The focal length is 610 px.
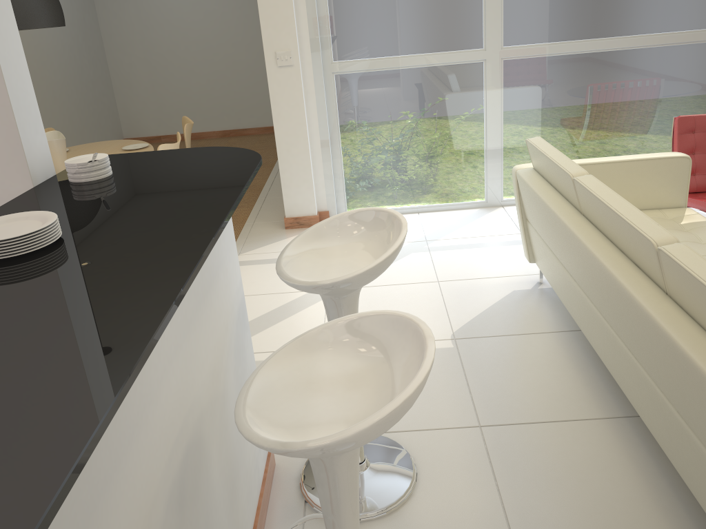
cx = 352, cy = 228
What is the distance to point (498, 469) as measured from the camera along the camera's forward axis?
2294mm

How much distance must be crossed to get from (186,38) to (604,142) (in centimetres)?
598

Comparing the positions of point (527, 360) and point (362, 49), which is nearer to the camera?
point (527, 360)

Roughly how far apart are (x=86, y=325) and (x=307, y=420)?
481 millimetres

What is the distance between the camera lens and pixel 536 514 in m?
2.08

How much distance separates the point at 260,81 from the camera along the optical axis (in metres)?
8.71

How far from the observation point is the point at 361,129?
4.87m

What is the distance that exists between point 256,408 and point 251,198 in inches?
187

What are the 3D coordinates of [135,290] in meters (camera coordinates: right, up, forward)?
(-0.41, -0.12, 1.16)

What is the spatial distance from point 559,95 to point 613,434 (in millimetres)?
3048

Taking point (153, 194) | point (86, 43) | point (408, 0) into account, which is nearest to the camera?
point (153, 194)

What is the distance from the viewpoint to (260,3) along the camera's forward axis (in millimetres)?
4398

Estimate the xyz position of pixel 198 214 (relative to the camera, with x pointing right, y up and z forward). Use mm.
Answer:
(-399, 36, 1572)

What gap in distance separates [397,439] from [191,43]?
7.37m

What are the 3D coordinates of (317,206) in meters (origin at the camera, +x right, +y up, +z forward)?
(-0.29, 0.18, 5.03)

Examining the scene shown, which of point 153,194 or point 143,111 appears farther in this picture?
point 143,111

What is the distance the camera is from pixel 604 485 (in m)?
2.18

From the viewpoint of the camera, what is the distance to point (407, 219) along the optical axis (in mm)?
4967

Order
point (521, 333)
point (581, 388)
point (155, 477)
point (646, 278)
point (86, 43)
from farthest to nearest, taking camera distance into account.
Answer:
point (86, 43) > point (521, 333) > point (581, 388) > point (646, 278) > point (155, 477)

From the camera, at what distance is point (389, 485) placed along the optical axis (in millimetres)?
2209

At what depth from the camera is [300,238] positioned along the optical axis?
2146mm

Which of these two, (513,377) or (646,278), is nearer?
(646,278)

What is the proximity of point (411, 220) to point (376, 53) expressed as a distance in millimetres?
1336
